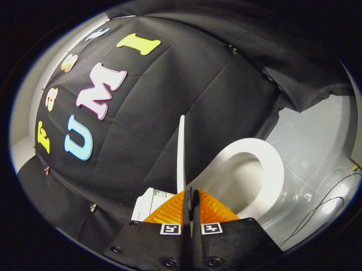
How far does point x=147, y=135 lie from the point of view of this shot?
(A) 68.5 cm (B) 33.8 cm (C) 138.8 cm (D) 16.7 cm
A
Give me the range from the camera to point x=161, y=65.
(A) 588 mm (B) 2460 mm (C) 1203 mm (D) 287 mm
A
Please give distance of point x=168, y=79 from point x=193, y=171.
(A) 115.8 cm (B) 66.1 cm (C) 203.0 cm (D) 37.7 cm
B
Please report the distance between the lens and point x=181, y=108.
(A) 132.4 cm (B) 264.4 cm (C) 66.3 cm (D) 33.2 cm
C
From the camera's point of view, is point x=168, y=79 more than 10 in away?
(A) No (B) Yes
B
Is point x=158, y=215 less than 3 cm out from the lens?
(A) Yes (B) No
B
